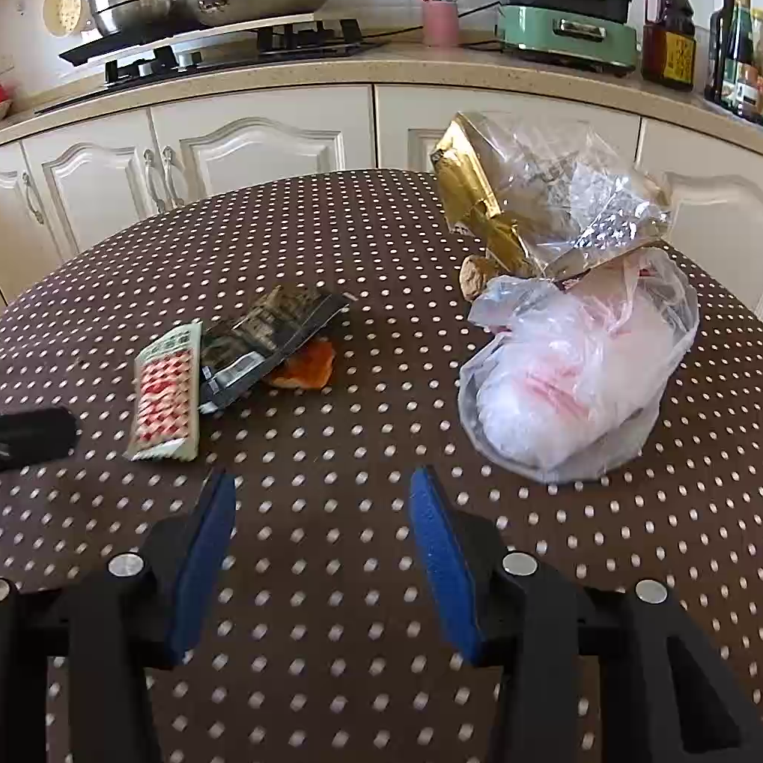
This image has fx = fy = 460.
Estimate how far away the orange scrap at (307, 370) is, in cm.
21.2
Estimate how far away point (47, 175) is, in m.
0.87
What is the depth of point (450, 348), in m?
0.22
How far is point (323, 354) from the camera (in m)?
0.21
